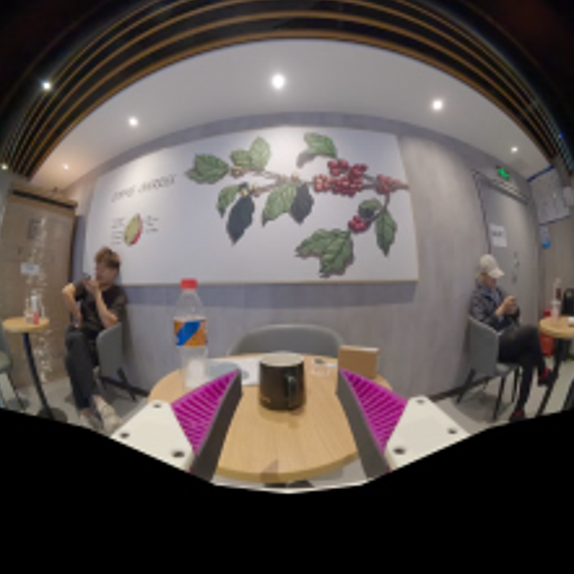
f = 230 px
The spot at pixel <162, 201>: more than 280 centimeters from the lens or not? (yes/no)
No.

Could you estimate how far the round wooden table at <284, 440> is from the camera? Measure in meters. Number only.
0.285

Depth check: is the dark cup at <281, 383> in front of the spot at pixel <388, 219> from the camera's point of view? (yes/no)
Yes.

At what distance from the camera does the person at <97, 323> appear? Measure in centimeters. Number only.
126.1

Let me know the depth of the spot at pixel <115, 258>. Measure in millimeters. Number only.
1473

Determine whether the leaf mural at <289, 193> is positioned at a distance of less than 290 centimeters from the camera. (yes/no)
Yes.

